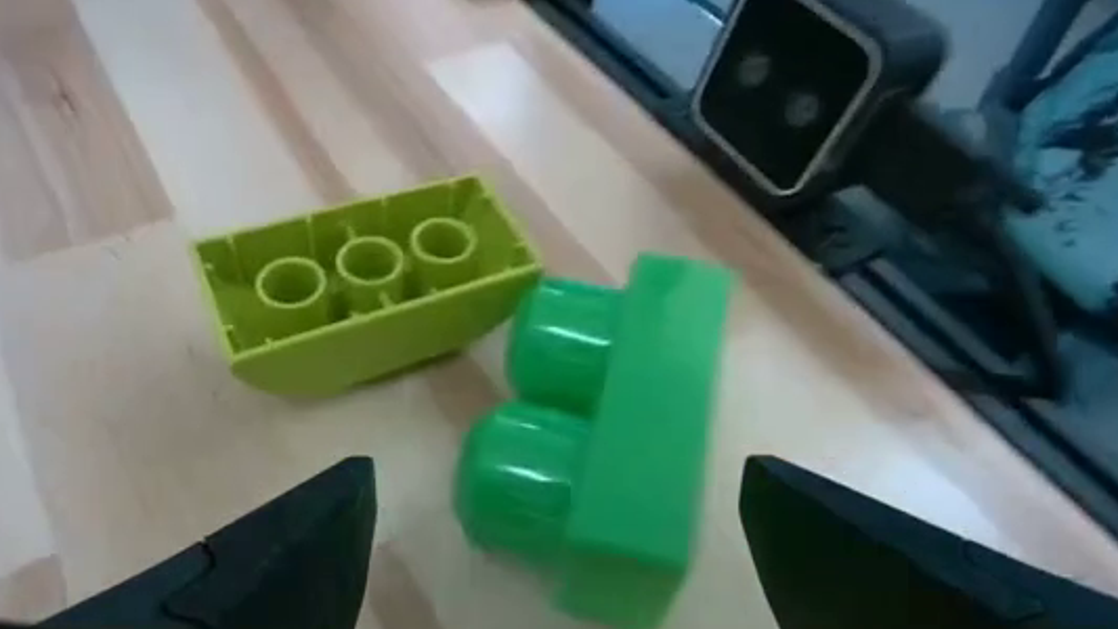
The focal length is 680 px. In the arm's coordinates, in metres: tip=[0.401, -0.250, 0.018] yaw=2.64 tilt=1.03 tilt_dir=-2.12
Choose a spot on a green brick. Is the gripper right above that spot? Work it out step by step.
Green brick: pixel (619, 441)
Spot straight below the gripper: (570, 489)
Offset right in the picture ≈ 0.007 m
Offset up in the picture ≈ 0.005 m
Picture right, in the arm's axes = (cos(yaw), sin(yaw)) = (cos(2.64), sin(2.64)) = (-0.877, 0.481)
Picture up, in the arm's axes = (-sin(yaw), cos(yaw)) = (-0.481, -0.877)
Move = offset right · picture right + offset up · picture up = 0.007 · (-0.877, 0.481) + 0.005 · (-0.481, -0.877) = (-0.009, -0.001) m
New position = tip + move = (0.401, -0.250) + (-0.009, -0.001) = (0.392, -0.251) m
Length of the move = √((-0.009)² + (-0.001)²) = 0.009 m
Lined up (within 0.02 m)? 0.009 < 0.02, so yes
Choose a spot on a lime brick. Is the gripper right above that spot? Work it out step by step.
Lime brick: pixel (366, 282)
Spot straight below the gripper: (570, 489)
Offset right in the picture ≈ -0.038 m
Offset up in the picture ≈ 0.041 m
Picture right, in the arm's axes = (cos(yaw), sin(yaw)) = (cos(2.64), sin(2.64)) = (-0.877, 0.481)
Picture up, in the arm's axes = (-sin(yaw), cos(yaw)) = (-0.481, -0.877)
Move = offset right · picture right + offset up · picture up = -0.038 · (-0.877, 0.481) + 0.041 · (-0.481, -0.877) = (0.014, -0.054) m
New position = tip + move = (0.401, -0.250) + (0.014, -0.054) = (0.415, -0.304) m
Length of the move = √(0.014² + (-0.054)²) = 0.056 m
Lined up (within 0.02 m)? 0.056 ≥ 0.02, so no
